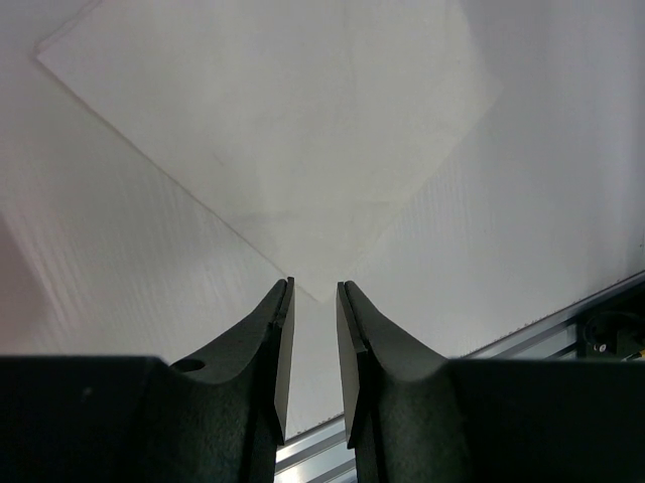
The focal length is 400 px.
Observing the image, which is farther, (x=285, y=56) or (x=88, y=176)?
(x=285, y=56)

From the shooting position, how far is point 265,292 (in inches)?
9.81

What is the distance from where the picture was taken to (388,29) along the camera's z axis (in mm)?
240

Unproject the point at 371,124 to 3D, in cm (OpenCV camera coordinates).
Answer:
(3.0, -7.6, 25.0)

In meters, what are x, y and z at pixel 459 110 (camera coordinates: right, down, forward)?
(0.094, -0.092, 0.272)

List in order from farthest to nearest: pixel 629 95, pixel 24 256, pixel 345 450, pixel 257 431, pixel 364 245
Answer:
pixel 629 95 > pixel 345 450 > pixel 364 245 > pixel 24 256 > pixel 257 431

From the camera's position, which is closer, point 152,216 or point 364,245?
point 152,216

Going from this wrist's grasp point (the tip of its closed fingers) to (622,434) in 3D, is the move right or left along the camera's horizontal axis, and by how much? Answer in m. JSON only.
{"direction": "right", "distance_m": 0.027}

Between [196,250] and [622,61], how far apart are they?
364 mm

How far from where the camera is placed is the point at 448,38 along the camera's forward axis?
0.841ft

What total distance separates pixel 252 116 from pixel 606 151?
307mm

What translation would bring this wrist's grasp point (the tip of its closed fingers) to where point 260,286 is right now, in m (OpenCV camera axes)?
(-0.036, 0.008, 0.098)

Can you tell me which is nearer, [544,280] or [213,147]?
[213,147]

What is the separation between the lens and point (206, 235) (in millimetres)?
227

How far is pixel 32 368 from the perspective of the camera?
0.03 meters

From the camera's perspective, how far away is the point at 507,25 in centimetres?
27.1

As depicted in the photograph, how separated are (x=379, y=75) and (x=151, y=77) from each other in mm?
132

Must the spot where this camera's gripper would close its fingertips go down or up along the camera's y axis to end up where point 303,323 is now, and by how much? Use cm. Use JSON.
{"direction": "down", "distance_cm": 3.5}

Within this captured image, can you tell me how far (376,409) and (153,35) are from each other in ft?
0.68

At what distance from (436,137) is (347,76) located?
0.252 feet

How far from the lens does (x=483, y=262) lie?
0.31 m

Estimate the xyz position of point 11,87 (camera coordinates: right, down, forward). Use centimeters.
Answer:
(-14.3, -7.2, 17.9)

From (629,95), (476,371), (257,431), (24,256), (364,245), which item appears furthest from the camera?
(629,95)

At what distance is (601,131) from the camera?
0.33 metres

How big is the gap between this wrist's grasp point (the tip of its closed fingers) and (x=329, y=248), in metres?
0.11

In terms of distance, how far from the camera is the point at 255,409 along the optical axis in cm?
6.5

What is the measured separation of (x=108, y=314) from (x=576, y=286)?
0.39 m
